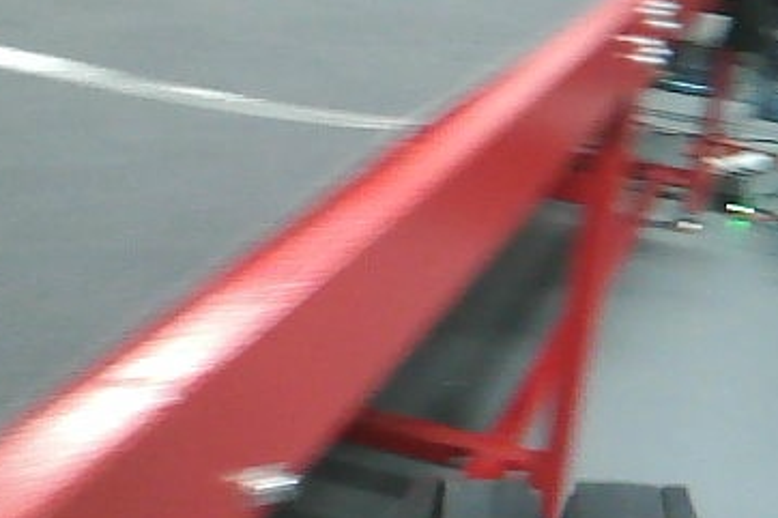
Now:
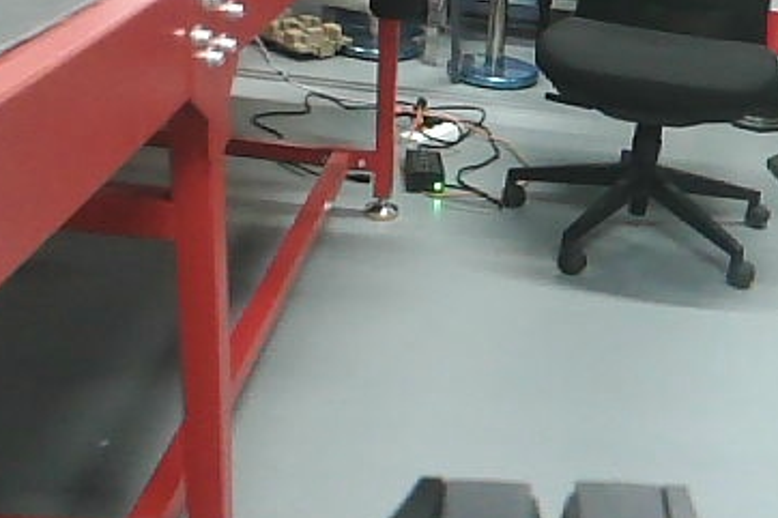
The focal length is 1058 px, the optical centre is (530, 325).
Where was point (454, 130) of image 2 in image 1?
[765, 160]
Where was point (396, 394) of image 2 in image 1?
[686, 384]
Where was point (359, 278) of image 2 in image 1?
[661, 282]
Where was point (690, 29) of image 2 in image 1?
out of view
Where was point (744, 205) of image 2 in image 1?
out of view
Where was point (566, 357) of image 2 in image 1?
out of view
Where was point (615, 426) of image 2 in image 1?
out of view
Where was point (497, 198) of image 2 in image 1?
out of view
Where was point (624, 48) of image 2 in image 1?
out of view
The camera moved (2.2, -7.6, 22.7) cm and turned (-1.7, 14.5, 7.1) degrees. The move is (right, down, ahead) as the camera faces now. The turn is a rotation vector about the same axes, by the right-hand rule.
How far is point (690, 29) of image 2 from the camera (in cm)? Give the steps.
Same point in image 1: out of view, so can't triangulate
Estimated depth ≈ 240.8 cm
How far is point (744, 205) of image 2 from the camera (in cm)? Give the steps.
Same point in image 1: out of view, so can't triangulate
Estimated depth ≈ 296.0 cm
